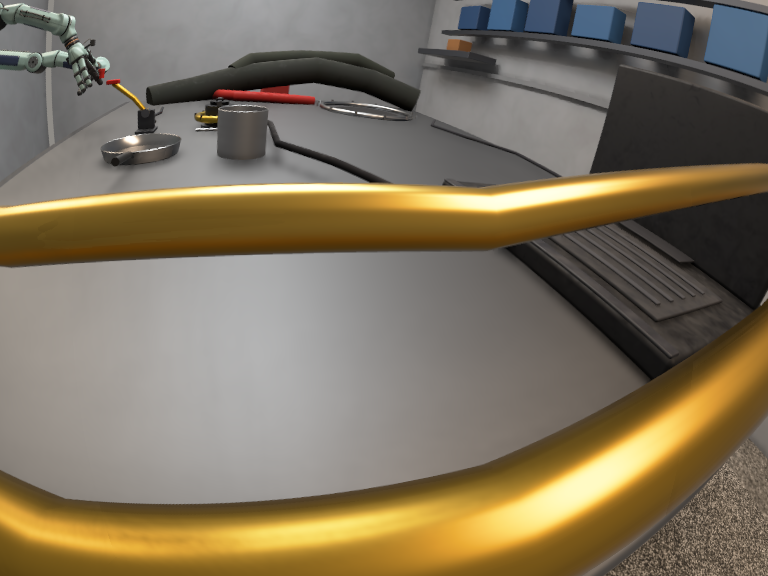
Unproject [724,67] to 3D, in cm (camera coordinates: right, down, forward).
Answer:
(163.8, -106.1, 120.0)

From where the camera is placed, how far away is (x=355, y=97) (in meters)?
4.230

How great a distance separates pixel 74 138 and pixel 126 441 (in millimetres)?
1528

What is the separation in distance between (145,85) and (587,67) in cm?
409.7

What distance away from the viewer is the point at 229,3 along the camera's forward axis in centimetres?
313.9

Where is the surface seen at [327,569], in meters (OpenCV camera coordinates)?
(-0.028, 0.142, 0.164)

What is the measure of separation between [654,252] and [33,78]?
495.1 cm

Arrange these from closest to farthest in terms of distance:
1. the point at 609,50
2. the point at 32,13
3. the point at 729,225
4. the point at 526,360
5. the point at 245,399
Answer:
1. the point at 245,399
2. the point at 526,360
3. the point at 729,225
4. the point at 32,13
5. the point at 609,50

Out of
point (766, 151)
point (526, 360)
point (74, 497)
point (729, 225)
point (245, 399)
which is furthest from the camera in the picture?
point (729, 225)

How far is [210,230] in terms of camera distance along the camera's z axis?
18.8 centimetres

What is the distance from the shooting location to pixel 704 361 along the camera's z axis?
27.2cm

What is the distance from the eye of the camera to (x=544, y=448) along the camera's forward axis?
0.241 meters

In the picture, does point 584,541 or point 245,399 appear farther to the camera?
point 245,399

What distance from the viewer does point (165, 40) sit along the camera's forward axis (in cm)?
310.1

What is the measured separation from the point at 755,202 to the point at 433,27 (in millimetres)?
4409

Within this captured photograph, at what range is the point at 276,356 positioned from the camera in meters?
0.420

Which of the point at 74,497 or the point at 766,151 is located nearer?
the point at 74,497

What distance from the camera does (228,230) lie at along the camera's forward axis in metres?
0.190

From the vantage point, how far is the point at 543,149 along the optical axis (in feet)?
9.049

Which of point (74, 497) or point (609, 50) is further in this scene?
point (609, 50)

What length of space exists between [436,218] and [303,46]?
441.8 cm

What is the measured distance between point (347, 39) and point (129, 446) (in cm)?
456.2

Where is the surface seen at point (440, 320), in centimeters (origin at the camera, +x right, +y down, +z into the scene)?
(7.6, 4.4, 52.8)
